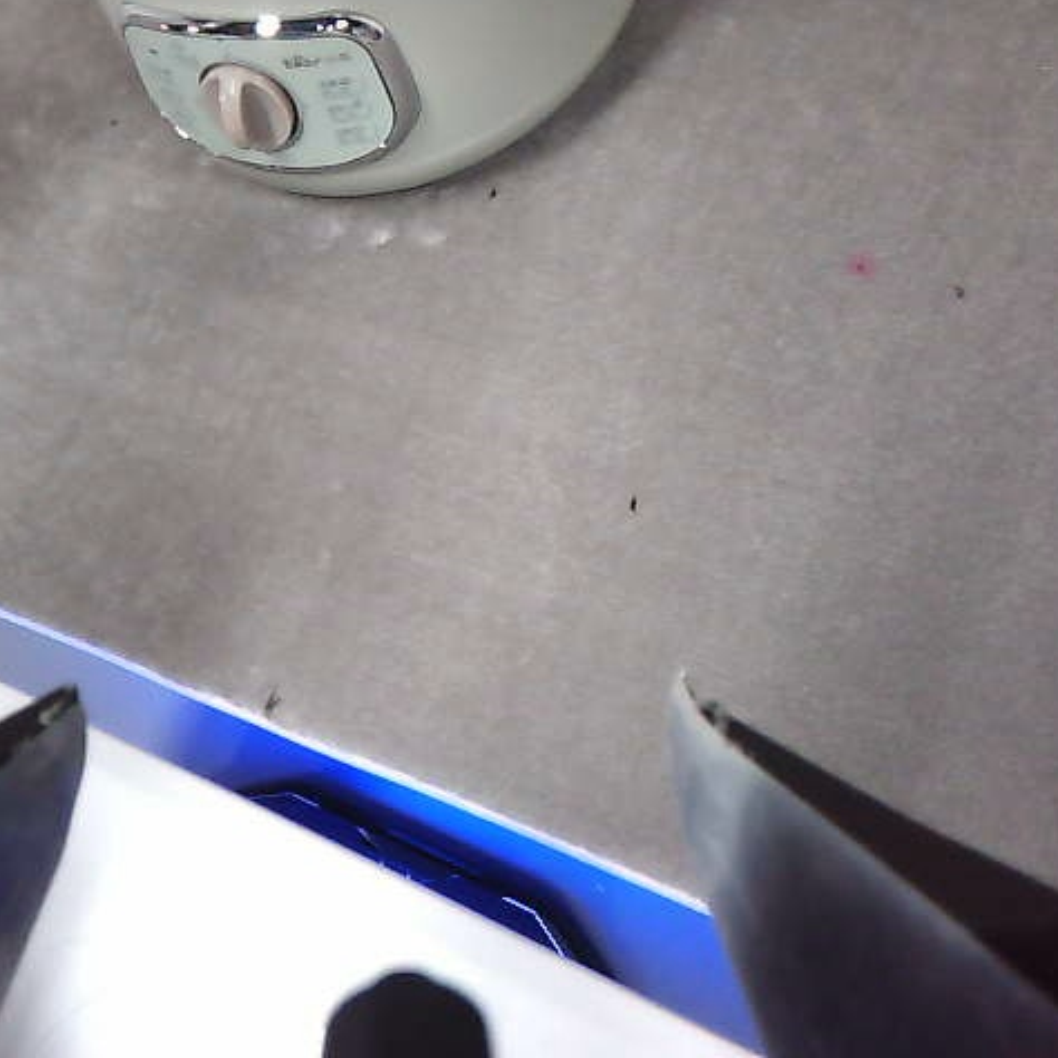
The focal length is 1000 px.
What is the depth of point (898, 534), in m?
0.358
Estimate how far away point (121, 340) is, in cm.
47.5
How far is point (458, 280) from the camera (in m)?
0.442
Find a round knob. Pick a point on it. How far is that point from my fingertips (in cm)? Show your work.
Where the fingertips would meet: pixel (401, 760), depth ≈ 12.3 cm
Round knob: pixel (248, 103), depth ≈ 38.2 cm
Forward = object depth - fingertip depth = 38.2 - 12.3 = 25.9 cm
Right of the fingertips ≈ -5.6 cm
Down from the fingertips ≈ -18.7 cm
Total distance = √(forward² + right² + down²) = √(25.9² + (-5.6)² + (-18.7)²) = 32.4 cm
